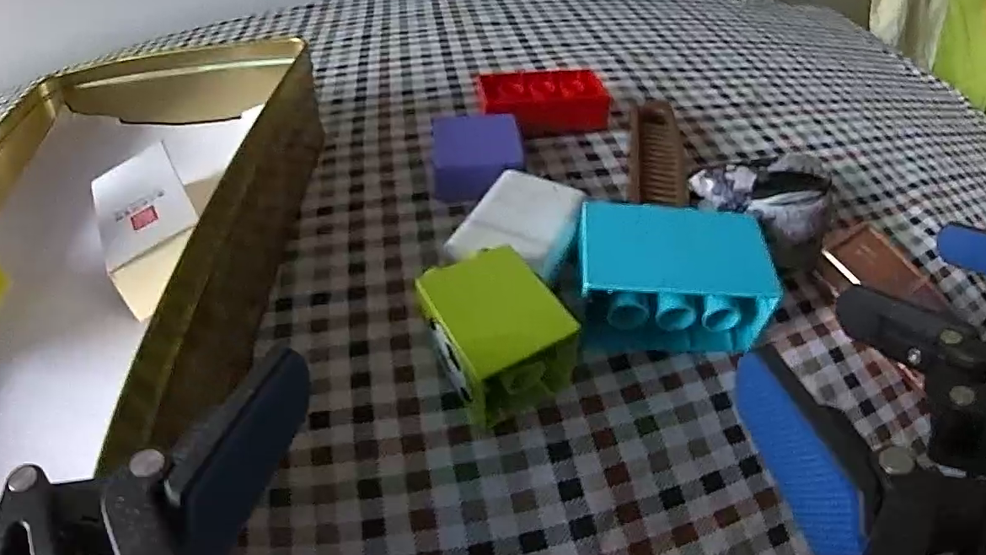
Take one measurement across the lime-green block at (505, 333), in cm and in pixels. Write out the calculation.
Real span ~ 4.6 cm
Edge pixels: (467, 258), (539, 400)
Apparent span = sqrt((539 - 467)**2 + (400 - 258)**2) = 159 px
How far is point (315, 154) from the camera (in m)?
0.229
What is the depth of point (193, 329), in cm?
11.6
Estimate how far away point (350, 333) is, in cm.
15.9
